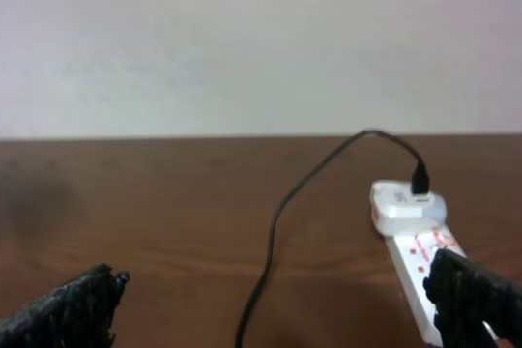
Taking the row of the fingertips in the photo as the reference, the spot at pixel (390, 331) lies below it.
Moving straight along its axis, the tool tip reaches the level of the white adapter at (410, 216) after 20.1 centimetres.
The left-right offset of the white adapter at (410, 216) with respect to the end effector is 15.0 centimetres right.
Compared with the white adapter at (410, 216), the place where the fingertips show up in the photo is lower.
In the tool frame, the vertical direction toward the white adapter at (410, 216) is down.
